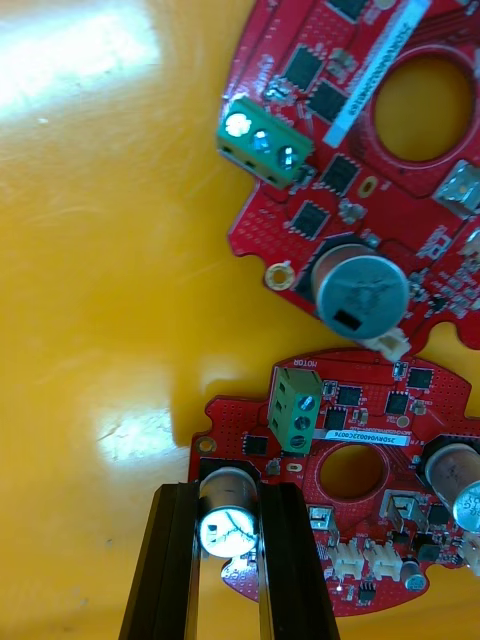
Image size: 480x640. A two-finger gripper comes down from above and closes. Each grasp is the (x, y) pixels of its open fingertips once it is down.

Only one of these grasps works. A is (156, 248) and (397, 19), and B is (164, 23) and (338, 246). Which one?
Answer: A

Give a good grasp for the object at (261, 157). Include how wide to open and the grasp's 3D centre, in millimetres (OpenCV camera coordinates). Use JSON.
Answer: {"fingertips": [[219, 220], [313, 62]], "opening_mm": 33, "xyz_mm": [6, -32, 75]}

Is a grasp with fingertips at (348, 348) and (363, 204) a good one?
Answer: Yes

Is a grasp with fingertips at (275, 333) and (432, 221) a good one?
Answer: Yes

